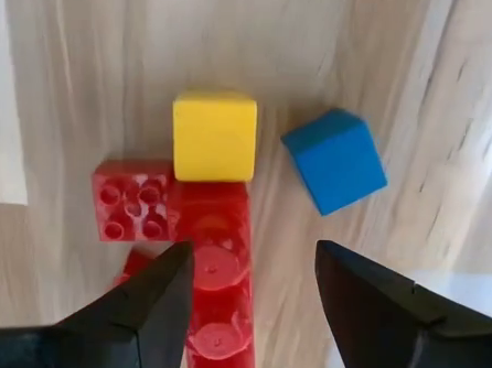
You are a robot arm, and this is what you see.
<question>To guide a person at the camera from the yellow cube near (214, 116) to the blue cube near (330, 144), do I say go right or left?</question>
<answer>Right.</answer>
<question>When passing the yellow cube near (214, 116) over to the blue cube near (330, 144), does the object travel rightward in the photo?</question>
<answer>Yes.</answer>
